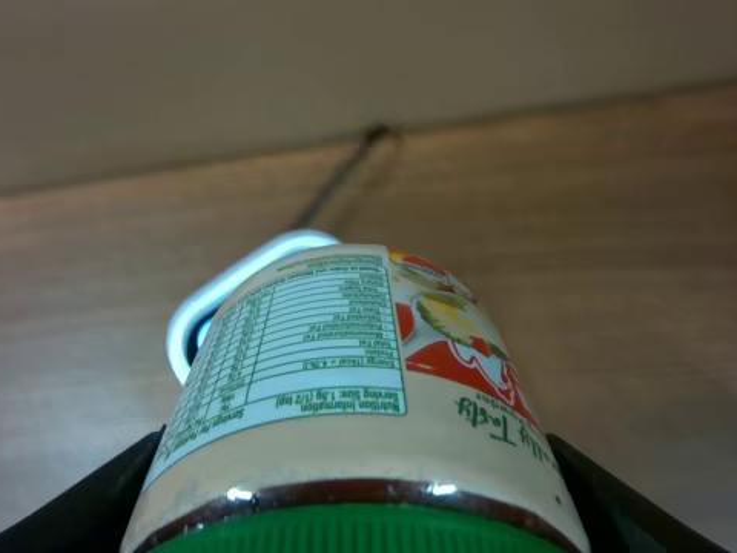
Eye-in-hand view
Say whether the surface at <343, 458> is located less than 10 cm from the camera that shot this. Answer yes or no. yes
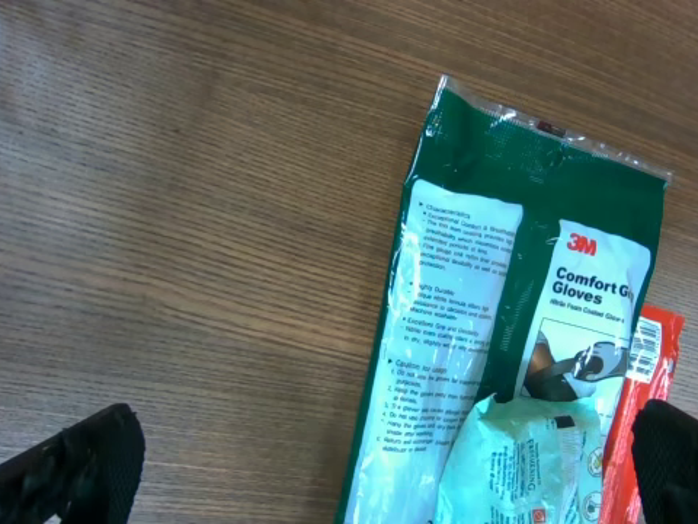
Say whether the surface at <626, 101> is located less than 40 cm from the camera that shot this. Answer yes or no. yes
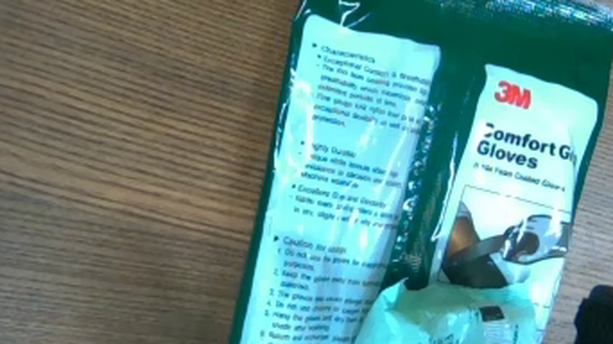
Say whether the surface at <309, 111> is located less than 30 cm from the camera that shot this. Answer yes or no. yes
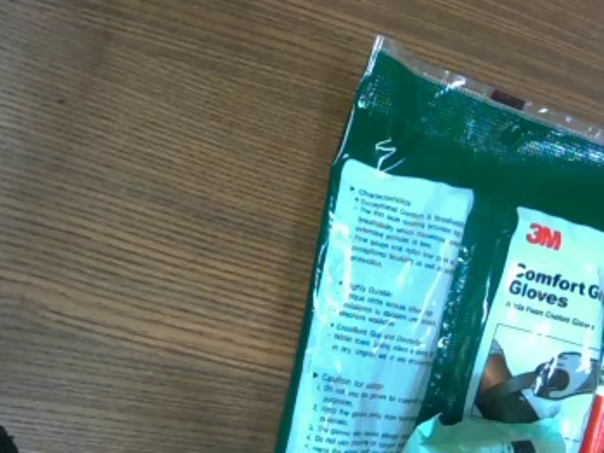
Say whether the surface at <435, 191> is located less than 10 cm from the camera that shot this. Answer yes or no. no
